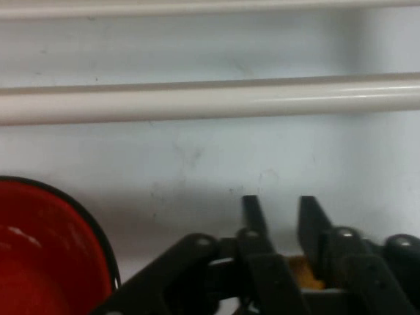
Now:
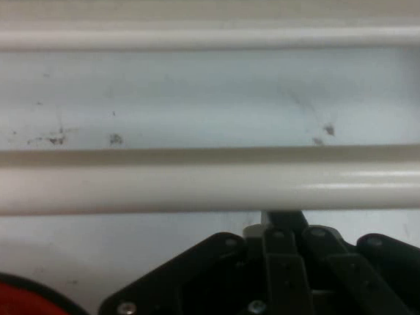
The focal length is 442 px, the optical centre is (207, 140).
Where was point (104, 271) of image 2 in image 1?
[88, 189]
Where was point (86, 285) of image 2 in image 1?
[75, 199]
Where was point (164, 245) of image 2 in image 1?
[132, 169]
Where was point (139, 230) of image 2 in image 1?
[114, 160]
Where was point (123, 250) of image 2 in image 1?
[102, 174]
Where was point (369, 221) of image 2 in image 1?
[283, 148]
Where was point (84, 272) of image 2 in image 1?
[74, 190]
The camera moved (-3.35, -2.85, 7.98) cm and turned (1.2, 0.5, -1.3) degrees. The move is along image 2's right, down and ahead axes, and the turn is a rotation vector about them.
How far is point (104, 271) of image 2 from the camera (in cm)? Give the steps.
In image 1: (88, 189)
Lens distortion: small
Corrected for the turn = (88, 189) rotated by (-1.2, -0.5, 1.3) degrees = (82, 196)
Disparity in y = 196 − 271 = -75 px
Pixels from centre = 196 − 140 = 56 px
Depth = (focal length × move down − pixels from centre × move ahead) ÷ disparity = (442 × (-2.85) − 56 × 7.98) ÷ (-75) = (-1259.7 − 446.88) ÷ (-75) = -1706.58 ÷ (-75) = 22.8 cm
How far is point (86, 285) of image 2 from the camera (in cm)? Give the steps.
In image 1: (75, 199)
Lens distortion: small
Corrected for the turn = (75, 199) rotated by (-1.2, -0.5, 1.3) degrees = (69, 206)
Disparity in y = 206 − 285 = -79 px
Pixels from centre = 206 − 140 = 66 px
Depth = (focal length × move down − pixels from centre × move ahead) ÷ disparity = (442 × (-2.85) − 66 × 7.98) ÷ (-79) = (-1259.7 − 526.68) ÷ (-79) = -1786.38 ÷ (-79) = 22.6 cm
